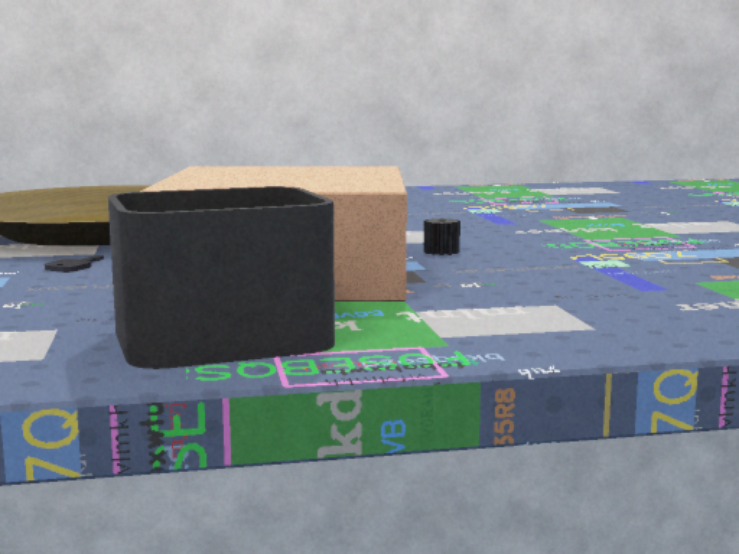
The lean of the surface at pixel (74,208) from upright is 70 degrees.
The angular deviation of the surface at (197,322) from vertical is 0 degrees.
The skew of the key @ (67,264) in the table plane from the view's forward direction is 27 degrees.
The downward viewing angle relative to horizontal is 12 degrees.
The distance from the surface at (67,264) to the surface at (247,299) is 227mm.
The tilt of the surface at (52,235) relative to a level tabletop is 28 degrees.
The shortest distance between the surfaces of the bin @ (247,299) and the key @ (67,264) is 139mm.
